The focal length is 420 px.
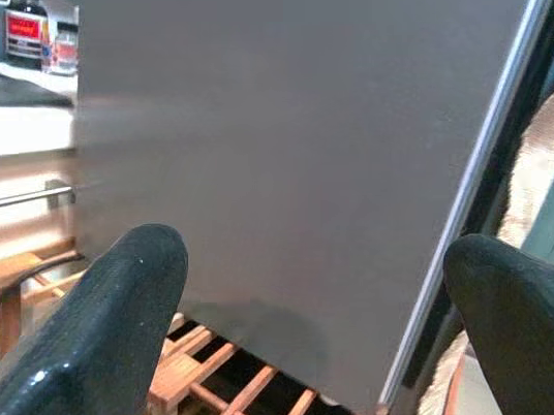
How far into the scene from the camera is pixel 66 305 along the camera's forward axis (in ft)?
0.214

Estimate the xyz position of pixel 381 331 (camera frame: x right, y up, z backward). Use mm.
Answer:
(78, -93, -313)

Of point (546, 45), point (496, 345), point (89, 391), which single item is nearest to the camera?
point (89, 391)

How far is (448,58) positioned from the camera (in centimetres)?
23.8

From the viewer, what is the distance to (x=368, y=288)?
0.307 m

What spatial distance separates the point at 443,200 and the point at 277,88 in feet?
0.440

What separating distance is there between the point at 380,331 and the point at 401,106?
16.5cm

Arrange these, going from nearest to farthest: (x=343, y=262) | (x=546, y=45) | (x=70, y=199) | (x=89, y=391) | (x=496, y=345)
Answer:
(x=89, y=391), (x=496, y=345), (x=546, y=45), (x=343, y=262), (x=70, y=199)

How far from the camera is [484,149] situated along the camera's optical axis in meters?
0.244

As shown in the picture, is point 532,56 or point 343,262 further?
point 343,262

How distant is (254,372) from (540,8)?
0.345 meters

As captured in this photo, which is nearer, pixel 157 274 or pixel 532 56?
pixel 157 274

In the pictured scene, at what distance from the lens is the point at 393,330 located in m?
0.309

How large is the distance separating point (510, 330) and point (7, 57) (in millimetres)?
870

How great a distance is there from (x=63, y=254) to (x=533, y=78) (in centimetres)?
46.6

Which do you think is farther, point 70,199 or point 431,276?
point 70,199

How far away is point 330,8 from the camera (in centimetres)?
25.9

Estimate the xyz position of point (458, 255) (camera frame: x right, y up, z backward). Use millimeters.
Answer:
(43, -11, -98)

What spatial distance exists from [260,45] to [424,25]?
0.355 ft

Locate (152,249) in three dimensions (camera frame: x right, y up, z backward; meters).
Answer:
(-0.025, -0.008, -0.085)

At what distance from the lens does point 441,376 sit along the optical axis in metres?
0.290

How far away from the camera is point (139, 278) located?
75 mm

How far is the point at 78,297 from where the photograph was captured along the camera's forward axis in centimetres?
6.7
